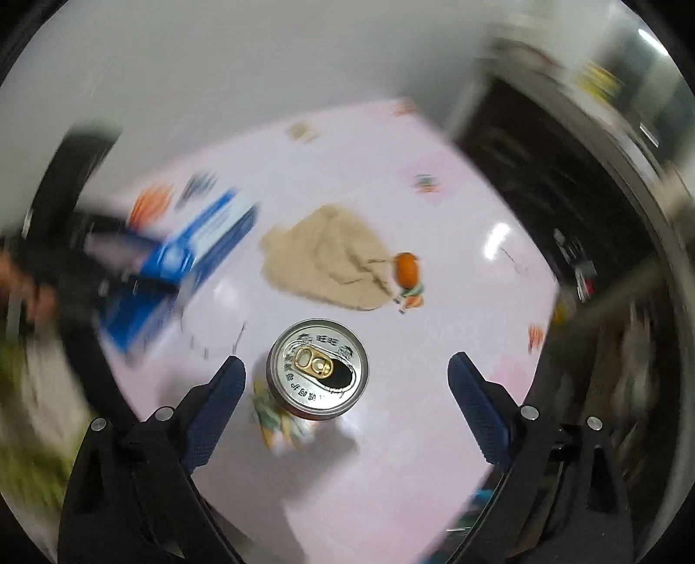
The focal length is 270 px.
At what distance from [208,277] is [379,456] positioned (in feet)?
0.781

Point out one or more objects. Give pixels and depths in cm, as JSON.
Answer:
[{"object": "upright can", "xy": [318, 369], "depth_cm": 14.6}]

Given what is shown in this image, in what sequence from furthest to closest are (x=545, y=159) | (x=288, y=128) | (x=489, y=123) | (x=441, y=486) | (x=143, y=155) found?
(x=489, y=123) → (x=545, y=159) → (x=288, y=128) → (x=143, y=155) → (x=441, y=486)

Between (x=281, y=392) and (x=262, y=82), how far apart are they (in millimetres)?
450

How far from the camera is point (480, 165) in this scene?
1360mm

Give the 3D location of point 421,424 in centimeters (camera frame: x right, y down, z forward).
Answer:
(7.4, 13.4, 22.6)

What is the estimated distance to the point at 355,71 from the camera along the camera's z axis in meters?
0.435

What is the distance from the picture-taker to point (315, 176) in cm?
34.3

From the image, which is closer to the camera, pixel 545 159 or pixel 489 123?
pixel 545 159

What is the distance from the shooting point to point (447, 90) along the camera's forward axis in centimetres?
72.7

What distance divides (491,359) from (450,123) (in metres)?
1.115

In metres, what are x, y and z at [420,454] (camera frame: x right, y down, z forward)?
(0.073, 0.161, 0.211)

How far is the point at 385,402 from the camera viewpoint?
0.758 ft

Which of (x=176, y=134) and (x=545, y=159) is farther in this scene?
(x=545, y=159)

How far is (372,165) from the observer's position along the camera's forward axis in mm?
386

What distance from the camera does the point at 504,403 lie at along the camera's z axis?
70mm

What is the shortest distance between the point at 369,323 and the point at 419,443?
0.433 ft

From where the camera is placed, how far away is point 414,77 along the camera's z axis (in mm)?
563
